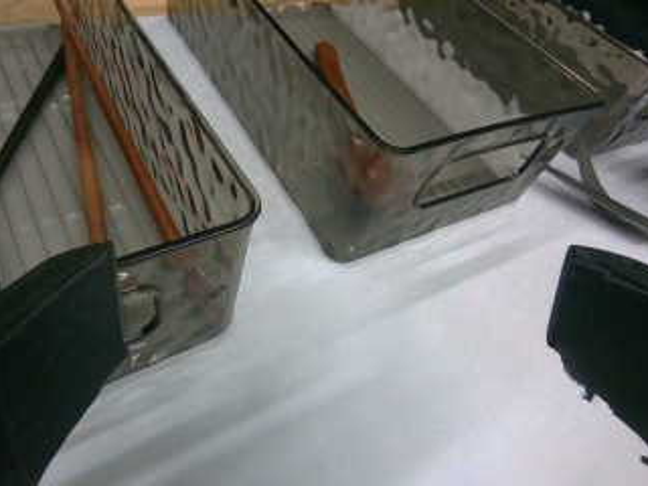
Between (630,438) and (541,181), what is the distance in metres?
0.170

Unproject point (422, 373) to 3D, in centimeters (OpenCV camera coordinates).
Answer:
(4.4, 5.9, 20.1)

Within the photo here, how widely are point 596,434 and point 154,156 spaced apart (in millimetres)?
243

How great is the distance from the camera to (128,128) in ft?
0.776

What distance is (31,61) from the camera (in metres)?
0.258

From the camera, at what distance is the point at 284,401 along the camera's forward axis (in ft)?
0.579

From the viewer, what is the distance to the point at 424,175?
0.633 ft

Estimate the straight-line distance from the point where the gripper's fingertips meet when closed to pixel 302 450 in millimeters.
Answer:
90

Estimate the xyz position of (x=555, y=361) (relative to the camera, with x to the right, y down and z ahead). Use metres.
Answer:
(0.114, 0.059, 0.224)

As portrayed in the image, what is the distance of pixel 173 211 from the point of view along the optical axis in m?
0.212

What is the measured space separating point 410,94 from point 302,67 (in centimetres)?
16.8

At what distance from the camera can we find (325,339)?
0.199m

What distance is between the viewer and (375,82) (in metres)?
0.339

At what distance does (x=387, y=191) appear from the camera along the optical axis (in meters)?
0.187

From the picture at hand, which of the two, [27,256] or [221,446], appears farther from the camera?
[27,256]

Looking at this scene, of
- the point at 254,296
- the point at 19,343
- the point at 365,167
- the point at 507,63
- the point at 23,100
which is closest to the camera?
the point at 19,343

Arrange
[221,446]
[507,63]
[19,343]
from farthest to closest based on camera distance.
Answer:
[507,63] → [221,446] → [19,343]

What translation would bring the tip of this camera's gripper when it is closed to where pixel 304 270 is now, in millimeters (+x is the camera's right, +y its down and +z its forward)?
(-12, 6, 104)

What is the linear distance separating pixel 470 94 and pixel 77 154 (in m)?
0.249

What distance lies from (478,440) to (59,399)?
172 mm

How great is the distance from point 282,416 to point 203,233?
89 millimetres

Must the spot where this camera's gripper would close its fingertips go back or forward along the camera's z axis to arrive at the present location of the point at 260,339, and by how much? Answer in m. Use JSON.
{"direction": "forward", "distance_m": 0.076}

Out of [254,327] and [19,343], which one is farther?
[254,327]

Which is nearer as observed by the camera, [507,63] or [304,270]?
[304,270]

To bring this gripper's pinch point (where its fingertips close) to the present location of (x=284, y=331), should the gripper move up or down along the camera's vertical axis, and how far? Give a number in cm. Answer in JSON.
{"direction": "down", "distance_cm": 3.2}

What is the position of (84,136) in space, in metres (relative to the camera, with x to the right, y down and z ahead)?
(-0.126, -0.056, 0.222)

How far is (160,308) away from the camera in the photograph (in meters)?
0.138
